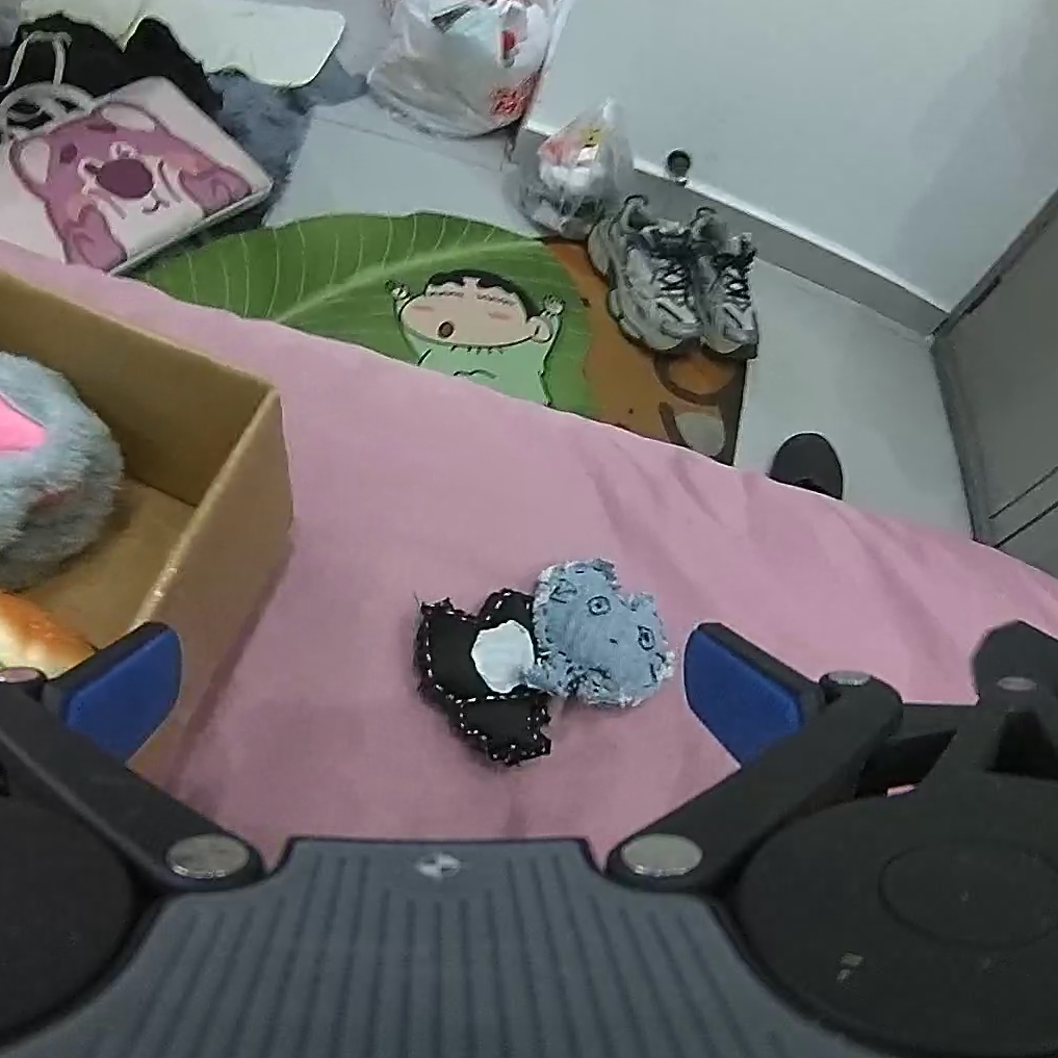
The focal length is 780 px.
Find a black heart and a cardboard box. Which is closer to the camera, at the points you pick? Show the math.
Black heart: pixel (480, 704), depth ≈ 27.5 cm
Cardboard box: pixel (225, 481), depth ≈ 20.2 cm
Compare the depths: 20.2 < 27.5
Closer: cardboard box
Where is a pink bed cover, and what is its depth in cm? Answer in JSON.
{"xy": [464, 460], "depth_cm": 34.4}
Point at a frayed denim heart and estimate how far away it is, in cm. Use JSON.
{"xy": [604, 637], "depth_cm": 29.0}
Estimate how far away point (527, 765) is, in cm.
27.3
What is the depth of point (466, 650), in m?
0.282
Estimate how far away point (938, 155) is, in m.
1.035
